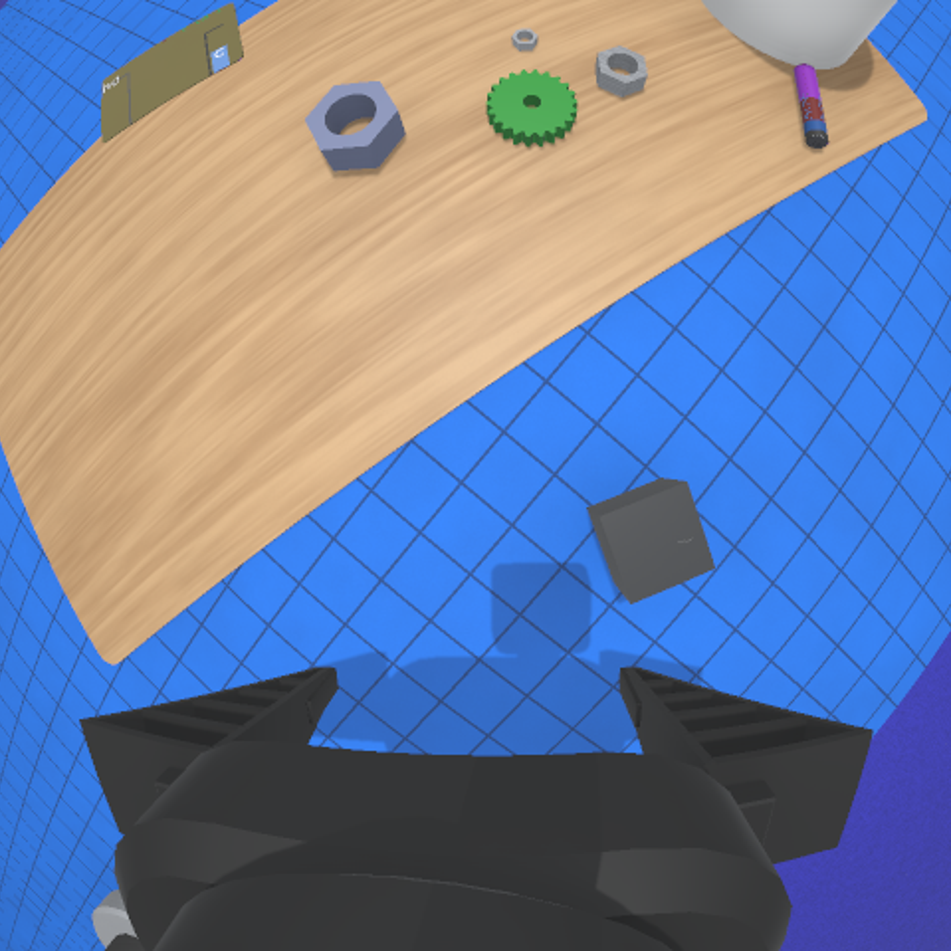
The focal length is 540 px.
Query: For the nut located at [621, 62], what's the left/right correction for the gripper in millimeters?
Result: right: 55
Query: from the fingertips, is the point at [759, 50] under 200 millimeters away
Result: no
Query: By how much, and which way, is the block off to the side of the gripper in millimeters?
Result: right: 52
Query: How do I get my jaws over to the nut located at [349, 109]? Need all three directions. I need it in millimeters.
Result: left: 54 / up: 196 / forward: 51
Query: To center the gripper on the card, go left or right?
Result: left
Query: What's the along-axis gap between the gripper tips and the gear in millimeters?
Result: 50
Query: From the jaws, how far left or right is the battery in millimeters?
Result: right: 139
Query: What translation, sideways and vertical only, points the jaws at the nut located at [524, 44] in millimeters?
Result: right: 15 / up: 230
